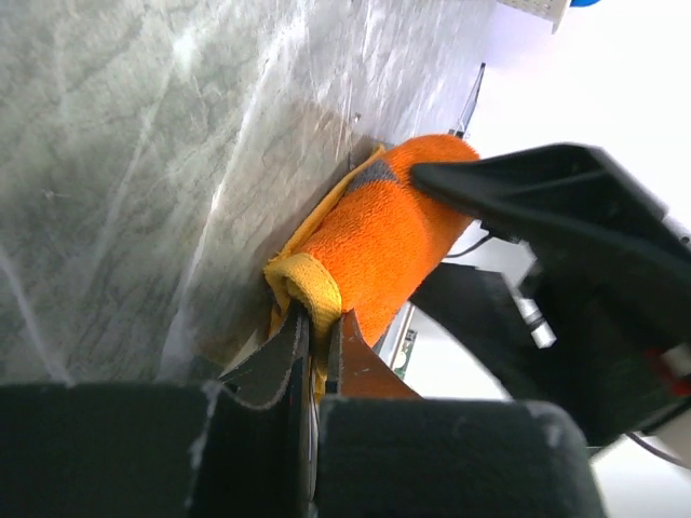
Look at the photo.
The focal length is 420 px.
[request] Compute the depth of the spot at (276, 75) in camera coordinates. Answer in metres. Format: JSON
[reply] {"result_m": 0.110}
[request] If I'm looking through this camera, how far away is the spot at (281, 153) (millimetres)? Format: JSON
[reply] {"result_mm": 126}
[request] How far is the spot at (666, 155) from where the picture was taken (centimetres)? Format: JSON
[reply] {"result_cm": 73.2}
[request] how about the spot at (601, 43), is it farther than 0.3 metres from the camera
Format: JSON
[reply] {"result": true}
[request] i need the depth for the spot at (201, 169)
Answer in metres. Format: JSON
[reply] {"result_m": 0.093}
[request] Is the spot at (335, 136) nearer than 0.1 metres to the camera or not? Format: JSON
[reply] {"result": false}
